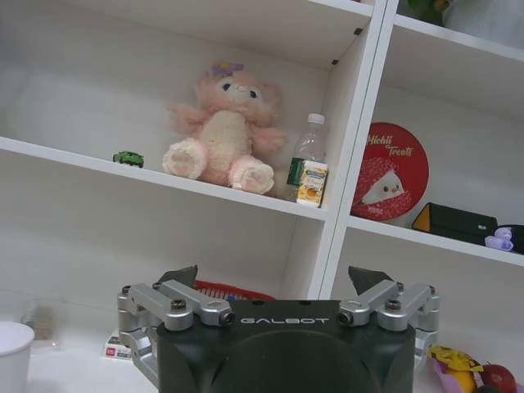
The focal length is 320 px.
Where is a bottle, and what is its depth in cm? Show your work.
Position in the image: (308, 147)
Endpoints: (293, 154), (324, 162)
Size in pixels = √((324 − 293)² + (162 − 154)²) = 32 px
Physical size ≈ 6.2 cm
Depth = focal length × physical size ÷ size in pixels = 320 × 6.2 ÷ 32 = 62.0 cm
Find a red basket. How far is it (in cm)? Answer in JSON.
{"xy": [219, 291], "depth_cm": 76.1}
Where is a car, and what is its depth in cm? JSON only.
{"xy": [132, 159], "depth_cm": 55.6}
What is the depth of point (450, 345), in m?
0.816
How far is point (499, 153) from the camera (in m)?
0.800
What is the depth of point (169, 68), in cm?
74.2
